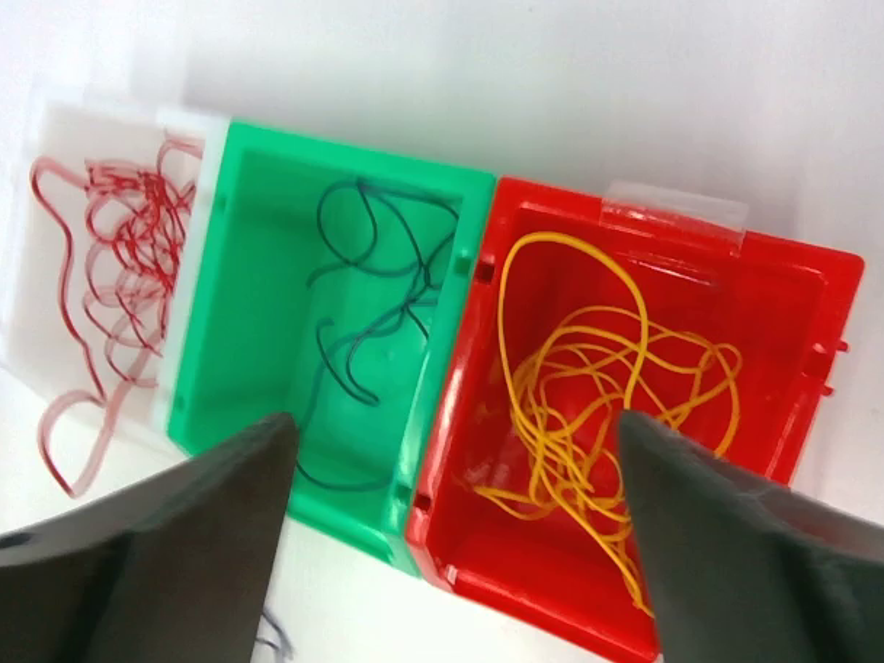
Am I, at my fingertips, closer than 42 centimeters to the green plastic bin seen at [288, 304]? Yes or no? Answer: yes
